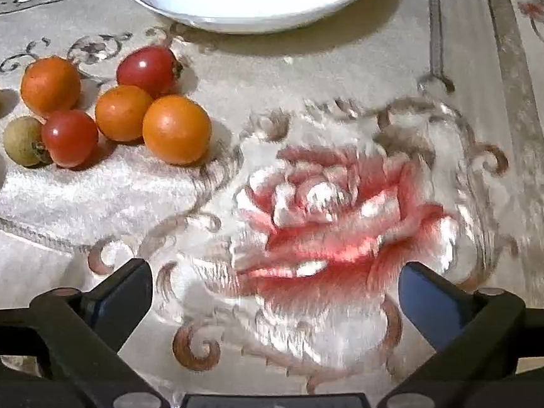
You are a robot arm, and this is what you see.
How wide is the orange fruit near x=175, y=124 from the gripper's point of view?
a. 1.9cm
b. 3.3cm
b
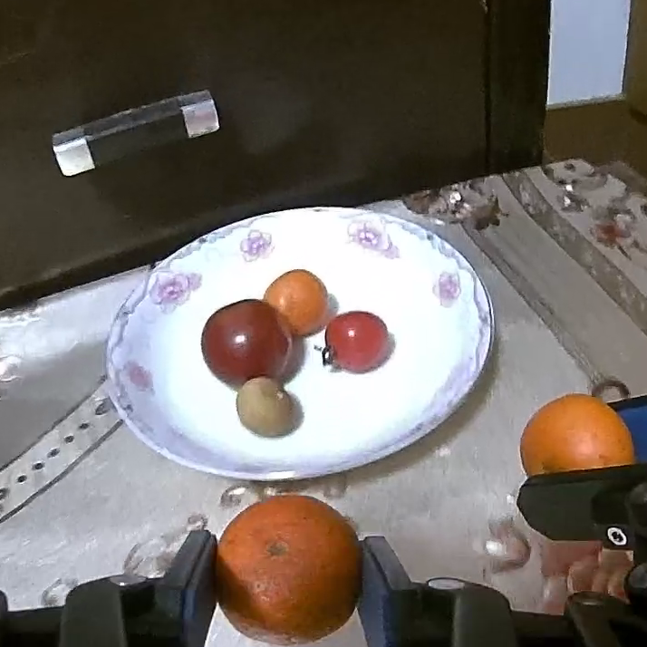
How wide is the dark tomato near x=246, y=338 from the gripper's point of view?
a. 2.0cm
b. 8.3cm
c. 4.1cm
c
